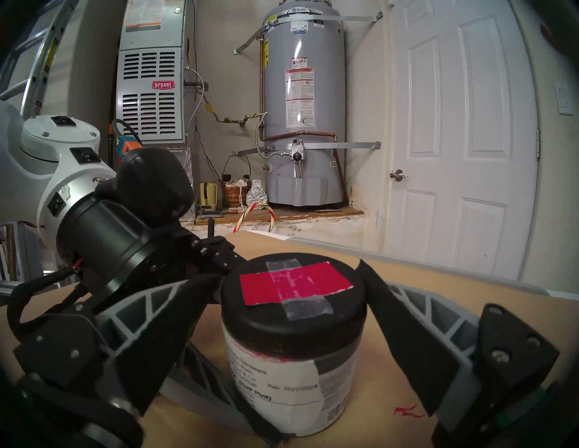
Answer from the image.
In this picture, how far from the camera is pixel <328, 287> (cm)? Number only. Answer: 9.9
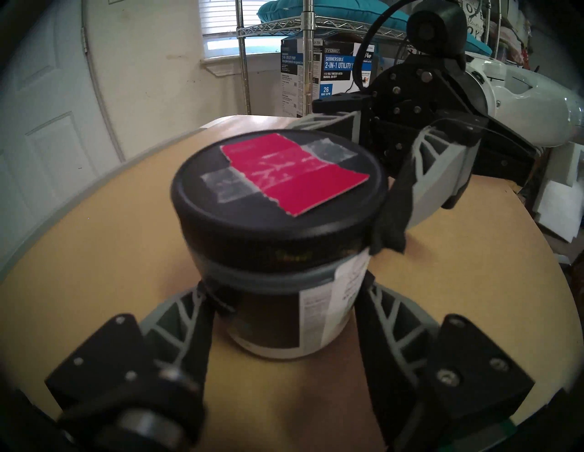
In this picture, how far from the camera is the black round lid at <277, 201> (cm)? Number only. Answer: 6.4
